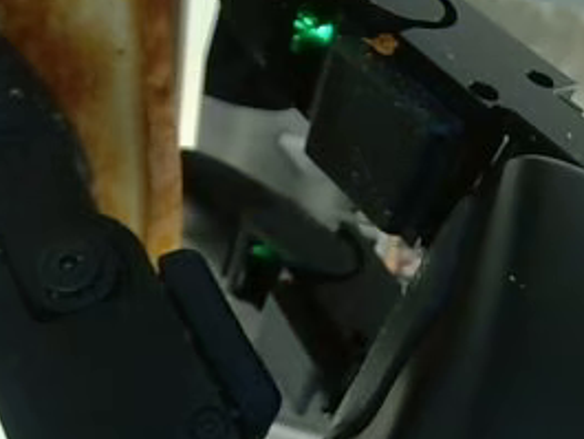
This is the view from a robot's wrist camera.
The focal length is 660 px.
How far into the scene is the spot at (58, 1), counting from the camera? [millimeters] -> approximately 106 millimeters
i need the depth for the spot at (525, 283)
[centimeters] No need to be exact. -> approximately 7 centimeters
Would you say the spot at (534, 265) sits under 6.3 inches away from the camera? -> yep
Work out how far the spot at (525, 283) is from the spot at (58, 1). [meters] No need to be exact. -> approximately 0.08 meters
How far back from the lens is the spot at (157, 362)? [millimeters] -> approximately 74 millimeters
